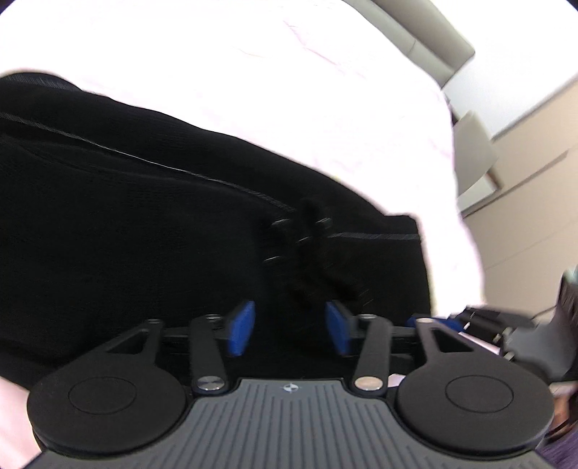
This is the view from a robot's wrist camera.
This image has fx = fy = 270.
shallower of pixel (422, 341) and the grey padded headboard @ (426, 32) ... pixel (422, 341)
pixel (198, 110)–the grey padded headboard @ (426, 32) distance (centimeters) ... 122.5
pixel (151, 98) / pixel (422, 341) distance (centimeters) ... 30.9
